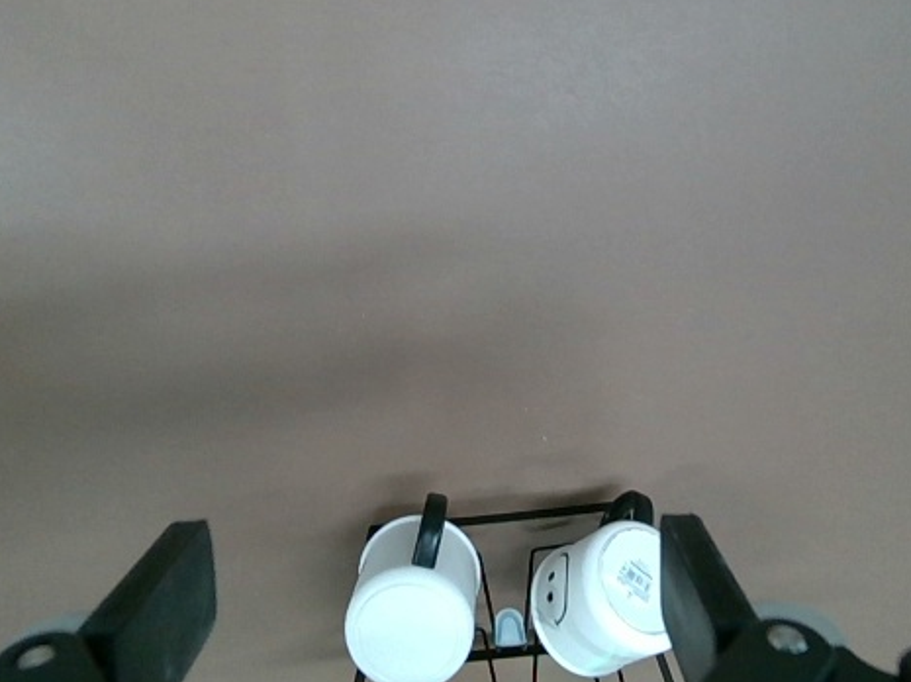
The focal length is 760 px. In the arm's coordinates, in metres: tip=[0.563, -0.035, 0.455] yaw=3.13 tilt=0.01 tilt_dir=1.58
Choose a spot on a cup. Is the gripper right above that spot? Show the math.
Cup: pixel (412, 608)
Going straight down, the gripper lands at: (469, 255)
Gap right in the image ≈ -0.039 m
Gap up in the image ≈ -0.214 m
Image right, in the arm's axes = (cos(yaw), sin(yaw)) = (cos(3.13), sin(3.13)) = (-1.000, 0.012)
Image up, in the arm's axes = (-sin(yaw), cos(yaw)) = (-0.012, -1.000)
Move = gap right × image right + gap up × image up = -0.039 × (-1.000, 0.012) + (-0.214) × (-0.012, -1.000) = (0.042, 0.214) m
Goal = tip + move = (0.563, -0.035) + (0.042, 0.214) = (0.605, 0.179) m
Distance to move = √(0.042² + 0.214²) = 0.218 m
Lined up (within 0.02 m)? 0.218 ≥ 0.02, so no
